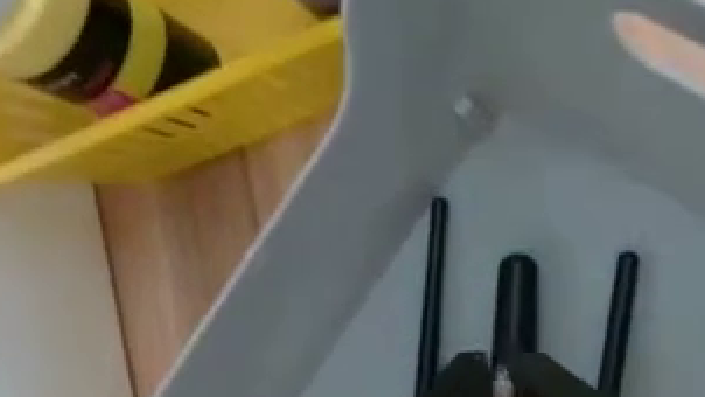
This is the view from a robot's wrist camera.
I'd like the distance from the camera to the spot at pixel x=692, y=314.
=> The spot at pixel x=692, y=314 sits about 172 mm away.
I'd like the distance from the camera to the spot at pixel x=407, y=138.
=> The spot at pixel x=407, y=138 sits about 180 mm away.
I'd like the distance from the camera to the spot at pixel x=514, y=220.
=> The spot at pixel x=514, y=220 sits about 195 mm away.
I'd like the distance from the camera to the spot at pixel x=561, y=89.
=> The spot at pixel x=561, y=89 sits about 168 mm away.
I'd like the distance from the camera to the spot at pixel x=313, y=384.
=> The spot at pixel x=313, y=384 sits about 210 mm away.
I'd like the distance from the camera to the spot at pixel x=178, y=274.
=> The spot at pixel x=178, y=274 sits about 240 mm away.
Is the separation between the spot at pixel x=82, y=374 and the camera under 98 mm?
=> no
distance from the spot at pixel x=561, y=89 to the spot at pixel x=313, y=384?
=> 104 mm or so.
